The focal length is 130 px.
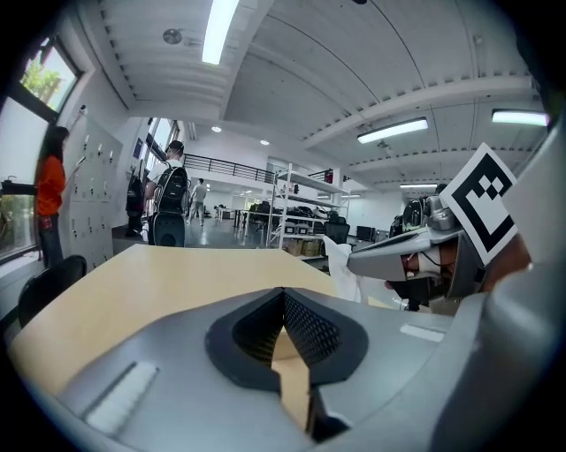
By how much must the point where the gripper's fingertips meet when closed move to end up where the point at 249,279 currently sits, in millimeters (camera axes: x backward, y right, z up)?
(-381, -137, -159)

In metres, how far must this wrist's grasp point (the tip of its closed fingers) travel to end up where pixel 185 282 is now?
0.451

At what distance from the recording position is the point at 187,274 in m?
0.425

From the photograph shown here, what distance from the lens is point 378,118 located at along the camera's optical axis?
1.440m

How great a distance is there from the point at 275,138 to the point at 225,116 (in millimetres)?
1093

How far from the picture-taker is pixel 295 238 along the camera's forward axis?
2.736 metres

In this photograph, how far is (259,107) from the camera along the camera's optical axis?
180.1 cm

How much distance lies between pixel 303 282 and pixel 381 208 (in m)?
6.241

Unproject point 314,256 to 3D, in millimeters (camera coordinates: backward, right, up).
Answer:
(-2703, 655, -656)

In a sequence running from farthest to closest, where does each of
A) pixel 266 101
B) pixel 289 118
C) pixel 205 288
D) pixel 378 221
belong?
1. pixel 378 221
2. pixel 289 118
3. pixel 266 101
4. pixel 205 288

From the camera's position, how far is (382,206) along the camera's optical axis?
4.990 metres

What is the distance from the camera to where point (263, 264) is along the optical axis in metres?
0.666

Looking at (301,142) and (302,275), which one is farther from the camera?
(301,142)

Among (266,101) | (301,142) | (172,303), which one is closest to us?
(172,303)

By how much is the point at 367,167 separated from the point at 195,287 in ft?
14.405

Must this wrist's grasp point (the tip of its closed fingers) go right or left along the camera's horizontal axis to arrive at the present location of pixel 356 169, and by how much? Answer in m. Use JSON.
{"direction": "right", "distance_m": 2.221}

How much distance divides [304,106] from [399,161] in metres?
2.670

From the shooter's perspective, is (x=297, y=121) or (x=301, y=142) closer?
(x=297, y=121)

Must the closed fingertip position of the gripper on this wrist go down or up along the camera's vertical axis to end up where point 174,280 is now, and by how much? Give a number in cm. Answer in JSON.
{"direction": "down", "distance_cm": 13.5}

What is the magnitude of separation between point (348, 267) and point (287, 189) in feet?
7.352

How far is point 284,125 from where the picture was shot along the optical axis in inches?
90.61

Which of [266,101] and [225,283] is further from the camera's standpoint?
[266,101]

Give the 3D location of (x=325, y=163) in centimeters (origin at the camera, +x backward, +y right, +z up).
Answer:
(-346.6, 117.9, 172.8)

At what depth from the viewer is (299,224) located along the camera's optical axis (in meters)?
2.706

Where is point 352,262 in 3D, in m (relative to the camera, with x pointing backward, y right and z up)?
(-0.141, 0.080, -0.043)

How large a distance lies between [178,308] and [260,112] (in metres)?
2.781

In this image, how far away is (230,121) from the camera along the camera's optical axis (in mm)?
1992
